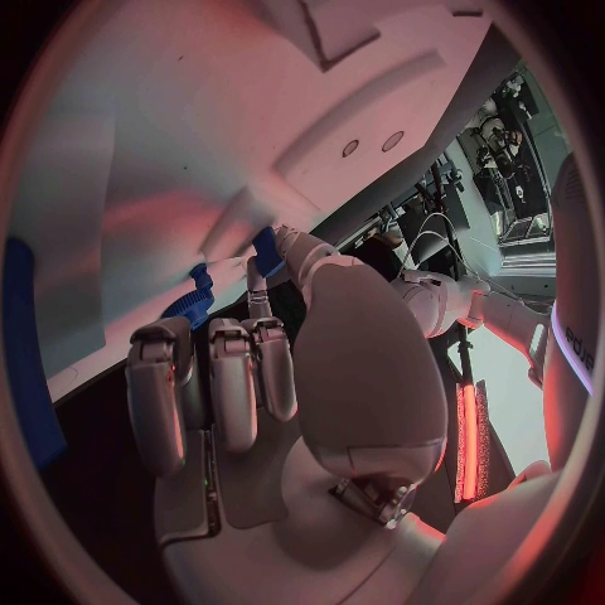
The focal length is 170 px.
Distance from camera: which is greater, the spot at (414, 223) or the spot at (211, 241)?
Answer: The spot at (414, 223)
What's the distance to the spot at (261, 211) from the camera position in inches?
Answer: Approximately 4.0 inches
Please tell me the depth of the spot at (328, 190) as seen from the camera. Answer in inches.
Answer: Approximately 5.2 inches
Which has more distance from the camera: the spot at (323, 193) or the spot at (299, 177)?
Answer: The spot at (323, 193)
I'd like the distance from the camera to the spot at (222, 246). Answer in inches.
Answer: Approximately 4.1 inches
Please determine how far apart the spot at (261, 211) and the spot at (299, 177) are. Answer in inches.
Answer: Approximately 1.2 inches
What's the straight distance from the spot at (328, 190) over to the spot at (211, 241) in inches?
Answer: Approximately 3.9 inches
